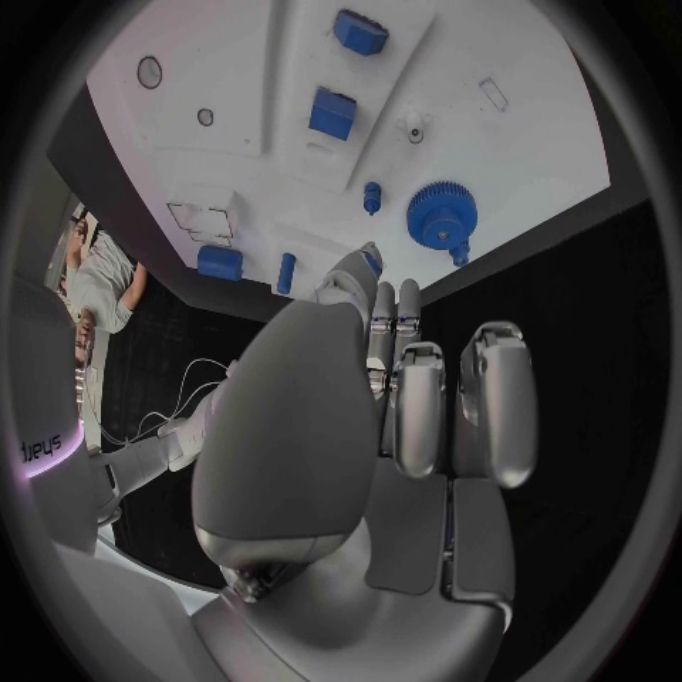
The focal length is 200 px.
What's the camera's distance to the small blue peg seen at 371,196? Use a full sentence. From where the picture was taken, the small blue peg seen at 371,196 is about 13 cm away.
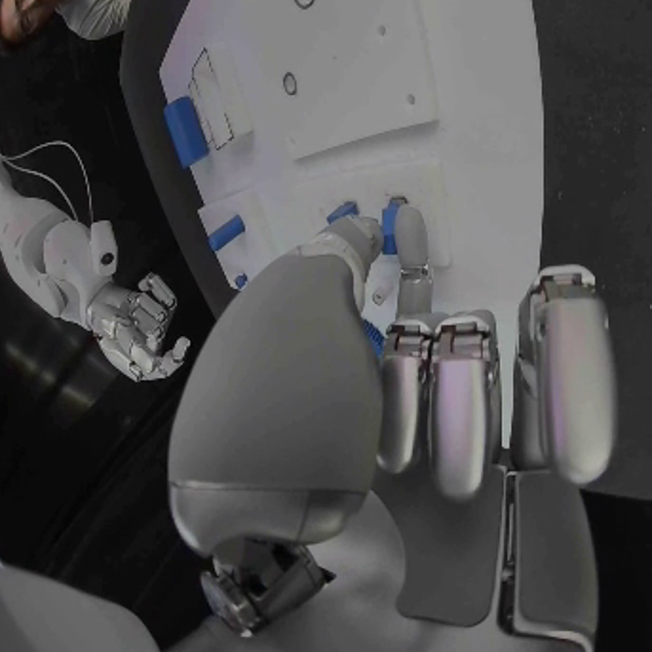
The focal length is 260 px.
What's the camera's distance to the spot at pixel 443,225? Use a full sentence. From where the picture was taken, the spot at pixel 443,225 is about 13 cm away.
